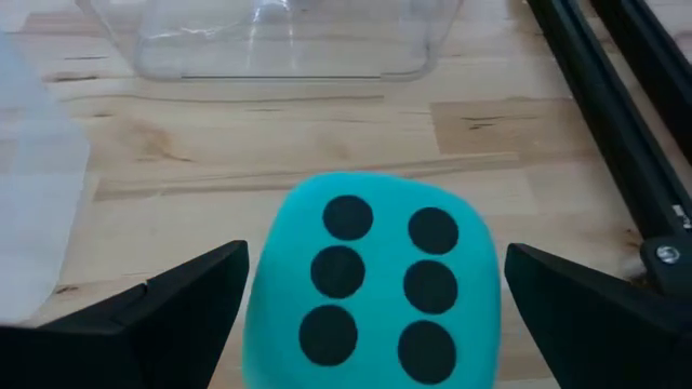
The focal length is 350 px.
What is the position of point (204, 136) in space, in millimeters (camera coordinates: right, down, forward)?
(-92, -39, 231)

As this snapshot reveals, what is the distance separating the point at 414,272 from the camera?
104 mm

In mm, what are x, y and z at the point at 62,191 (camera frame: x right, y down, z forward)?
(-171, -2, 211)

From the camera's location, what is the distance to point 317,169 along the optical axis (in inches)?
8.75

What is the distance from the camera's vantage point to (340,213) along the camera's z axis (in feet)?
0.366

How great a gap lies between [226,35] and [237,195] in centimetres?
14.2

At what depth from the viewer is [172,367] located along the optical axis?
2.76 inches

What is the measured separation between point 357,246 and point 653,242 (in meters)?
0.169

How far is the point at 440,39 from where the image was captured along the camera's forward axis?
0.279m

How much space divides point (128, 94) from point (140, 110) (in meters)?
0.019

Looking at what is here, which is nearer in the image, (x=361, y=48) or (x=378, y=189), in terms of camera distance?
(x=378, y=189)

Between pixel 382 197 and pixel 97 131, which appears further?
pixel 97 131

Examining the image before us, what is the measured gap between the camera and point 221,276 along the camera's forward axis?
8.8 cm

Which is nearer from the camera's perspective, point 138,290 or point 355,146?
point 138,290

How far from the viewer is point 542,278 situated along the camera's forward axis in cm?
9.0

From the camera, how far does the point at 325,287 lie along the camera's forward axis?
3.99 inches

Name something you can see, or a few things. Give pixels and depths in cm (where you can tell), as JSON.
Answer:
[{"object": "wooden table", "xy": [271, 141], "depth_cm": 23.1}, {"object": "clear plastic bin", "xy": [271, 44]}, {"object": "turquoise die", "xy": [373, 281], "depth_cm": 10.2}]

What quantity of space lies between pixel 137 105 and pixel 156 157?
0.158 ft
